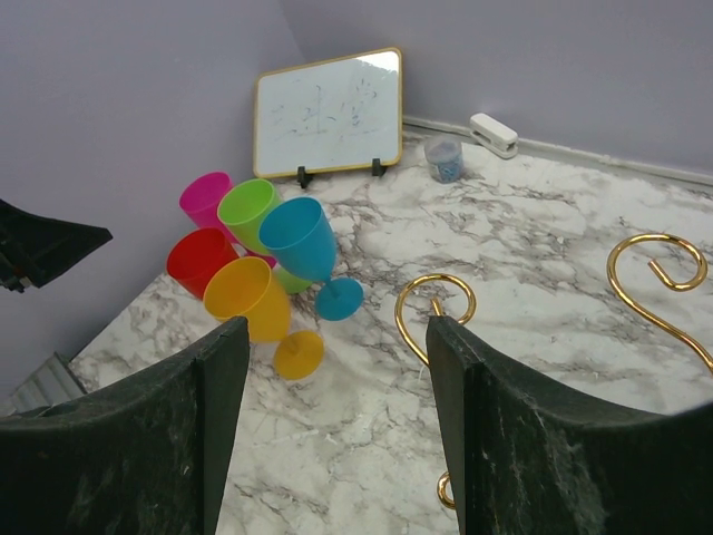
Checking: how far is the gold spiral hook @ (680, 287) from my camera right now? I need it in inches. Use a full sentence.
The gold spiral hook @ (680, 287) sits 19.5 inches from the camera.
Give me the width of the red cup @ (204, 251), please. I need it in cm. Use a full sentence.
From the image, the width of the red cup @ (204, 251) is estimated at 8.4 centimetres.
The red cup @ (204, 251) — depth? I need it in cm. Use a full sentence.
The depth of the red cup @ (204, 251) is 57.6 centimetres.
